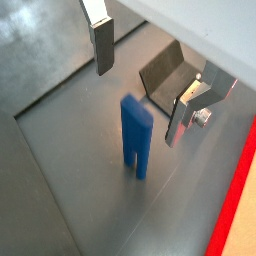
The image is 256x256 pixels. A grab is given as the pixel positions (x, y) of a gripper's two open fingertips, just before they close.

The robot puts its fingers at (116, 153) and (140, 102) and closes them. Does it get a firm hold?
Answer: Yes

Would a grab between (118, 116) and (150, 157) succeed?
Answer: Yes

